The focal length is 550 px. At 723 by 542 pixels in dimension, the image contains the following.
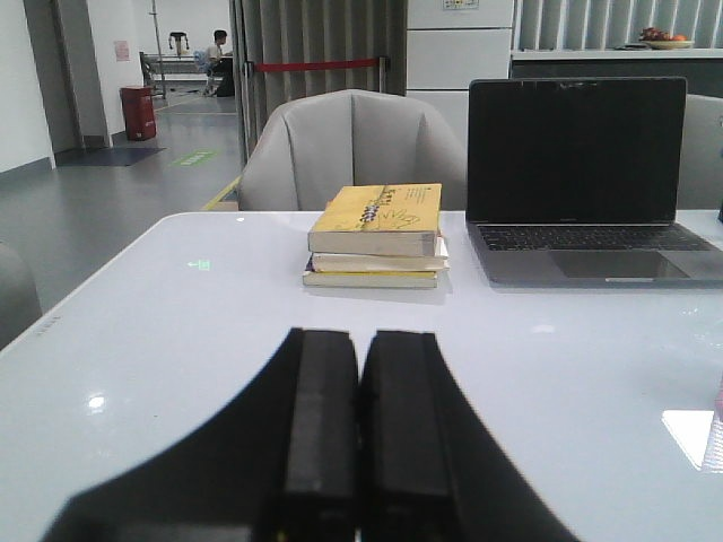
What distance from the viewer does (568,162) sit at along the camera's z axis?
0.80 metres

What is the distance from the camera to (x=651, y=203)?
80.3cm

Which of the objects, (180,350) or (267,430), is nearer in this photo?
(267,430)

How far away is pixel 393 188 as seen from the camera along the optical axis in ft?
2.60

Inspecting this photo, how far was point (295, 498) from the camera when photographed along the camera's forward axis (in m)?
0.07

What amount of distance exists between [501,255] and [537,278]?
2.95 inches

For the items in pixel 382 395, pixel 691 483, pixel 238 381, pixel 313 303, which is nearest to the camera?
pixel 382 395

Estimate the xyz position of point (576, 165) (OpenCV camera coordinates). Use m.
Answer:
(0.306, -0.115, 0.796)

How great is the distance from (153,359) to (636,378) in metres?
0.41

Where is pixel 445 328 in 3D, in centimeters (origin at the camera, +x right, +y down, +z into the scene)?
(8.1, 8.0, 54.0)

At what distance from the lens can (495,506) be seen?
70 millimetres

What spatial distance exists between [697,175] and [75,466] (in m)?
1.09

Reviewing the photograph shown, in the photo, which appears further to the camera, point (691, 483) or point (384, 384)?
point (691, 483)

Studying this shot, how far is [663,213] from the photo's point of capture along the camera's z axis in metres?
0.81

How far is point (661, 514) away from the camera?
0.33m

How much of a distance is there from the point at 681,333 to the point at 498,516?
541mm

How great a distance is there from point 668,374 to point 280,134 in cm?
85.2

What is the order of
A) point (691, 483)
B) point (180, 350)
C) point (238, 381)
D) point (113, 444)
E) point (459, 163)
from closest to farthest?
point (691, 483)
point (113, 444)
point (238, 381)
point (180, 350)
point (459, 163)

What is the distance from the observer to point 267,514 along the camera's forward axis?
0.216 ft

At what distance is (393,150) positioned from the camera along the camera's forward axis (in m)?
1.16

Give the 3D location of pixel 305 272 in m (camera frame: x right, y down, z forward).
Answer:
(-0.066, 0.031, 0.637)

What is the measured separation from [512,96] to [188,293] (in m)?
0.51

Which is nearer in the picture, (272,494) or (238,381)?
(272,494)
